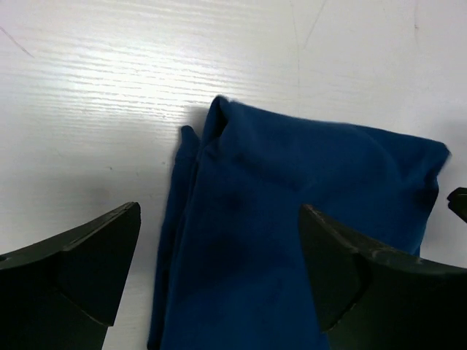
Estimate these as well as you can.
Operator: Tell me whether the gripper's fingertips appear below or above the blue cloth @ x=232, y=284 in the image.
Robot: above
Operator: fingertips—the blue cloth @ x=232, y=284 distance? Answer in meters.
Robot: about 0.123 meters
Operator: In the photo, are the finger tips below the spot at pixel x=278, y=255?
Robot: no
